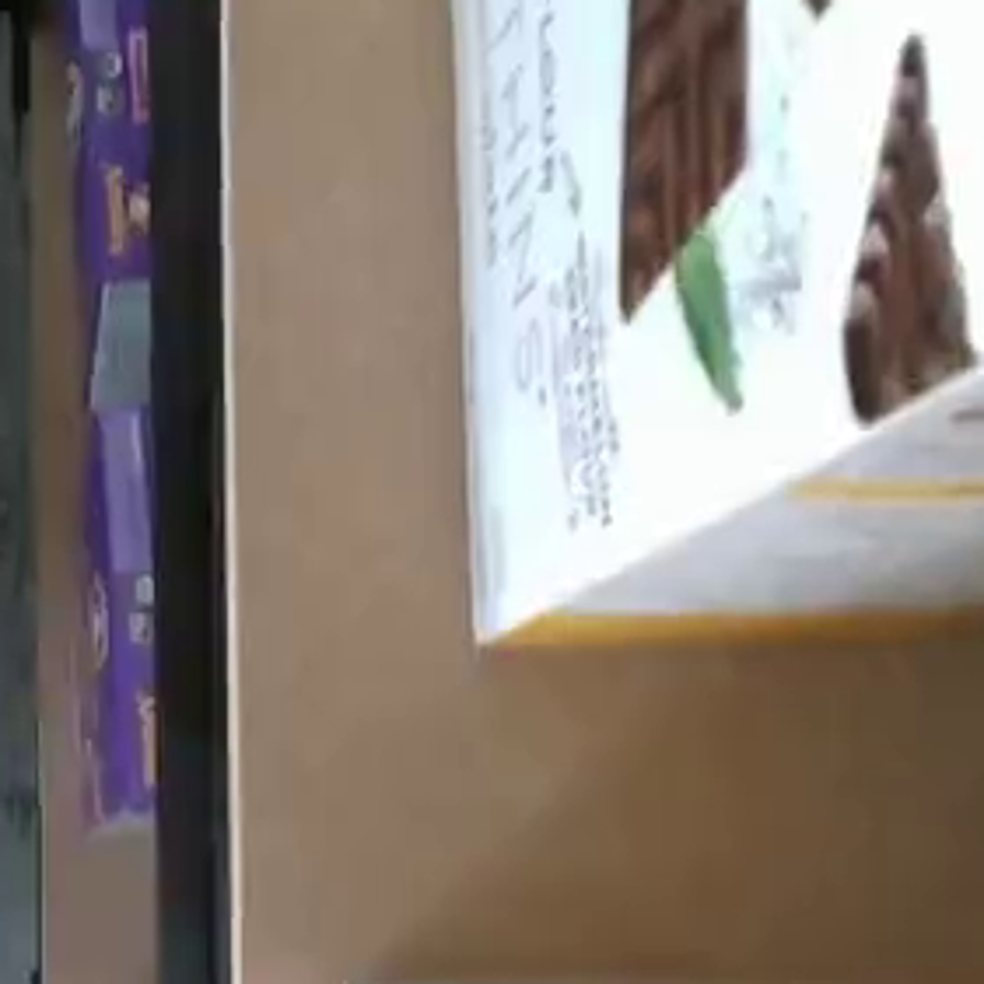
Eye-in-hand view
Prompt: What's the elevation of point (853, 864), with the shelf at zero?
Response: 0.0 centimeters.

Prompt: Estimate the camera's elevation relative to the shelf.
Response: 25.0 centimeters.

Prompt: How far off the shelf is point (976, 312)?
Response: 13.2 centimeters.

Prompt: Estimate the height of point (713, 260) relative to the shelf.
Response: 9.1 centimeters.

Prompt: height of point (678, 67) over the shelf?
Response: 8.7 centimeters.

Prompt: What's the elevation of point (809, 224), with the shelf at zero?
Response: 11.0 centimeters.

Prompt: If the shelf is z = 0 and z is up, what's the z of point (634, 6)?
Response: 7.6 centimeters.

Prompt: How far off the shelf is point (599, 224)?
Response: 6.2 centimeters.

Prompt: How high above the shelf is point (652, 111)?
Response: 8.0 centimeters.

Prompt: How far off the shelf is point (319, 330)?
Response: 0.0 centimeters.

